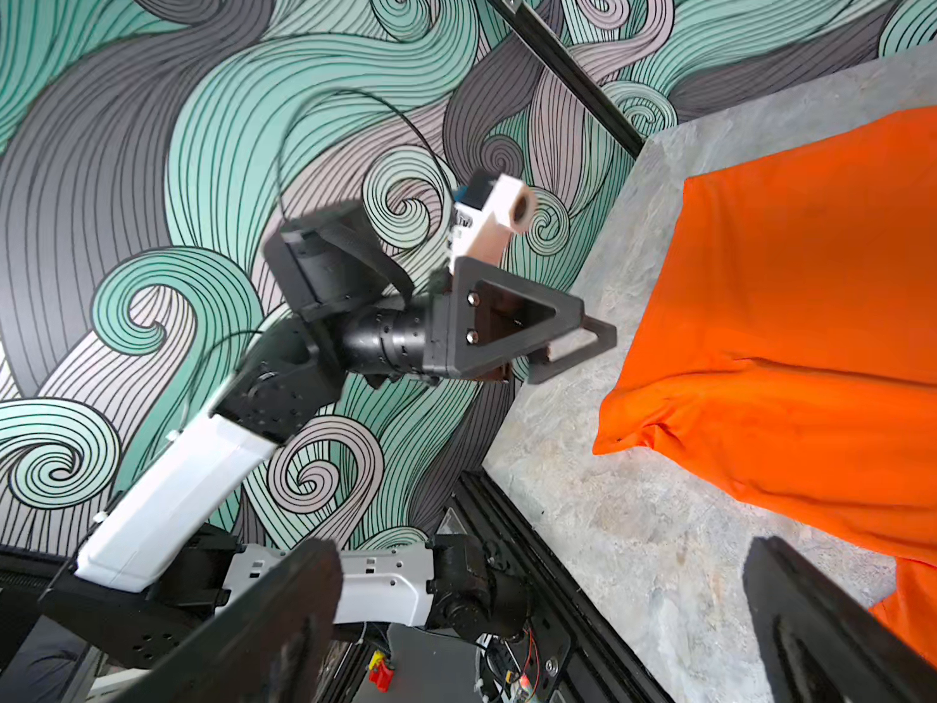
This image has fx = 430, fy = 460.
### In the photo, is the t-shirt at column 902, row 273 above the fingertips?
yes

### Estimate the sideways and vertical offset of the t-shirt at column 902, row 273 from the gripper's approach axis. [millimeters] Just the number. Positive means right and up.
[326, -47]

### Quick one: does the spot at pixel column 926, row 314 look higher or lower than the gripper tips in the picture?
higher

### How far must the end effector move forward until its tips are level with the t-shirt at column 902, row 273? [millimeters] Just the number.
296

